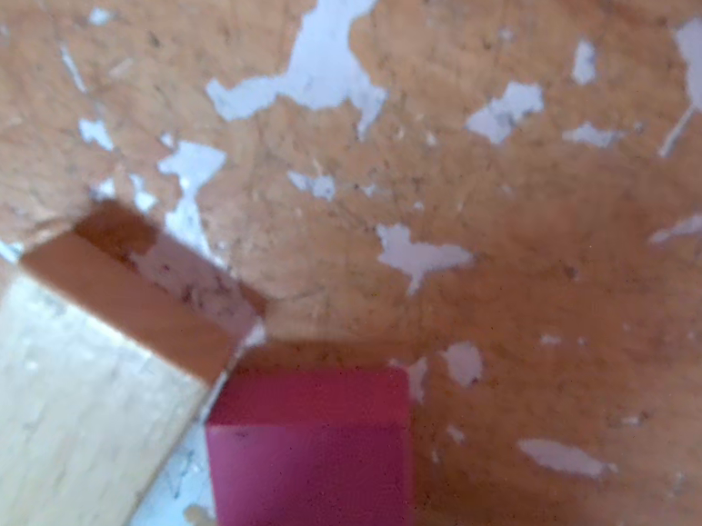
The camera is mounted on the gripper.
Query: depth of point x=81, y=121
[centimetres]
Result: 8.9 cm or so.
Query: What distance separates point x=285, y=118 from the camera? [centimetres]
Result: Looks like 8.7 cm.
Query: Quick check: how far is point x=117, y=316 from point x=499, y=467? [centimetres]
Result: About 6.4 cm, straight-line.
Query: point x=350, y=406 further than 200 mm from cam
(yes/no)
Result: No
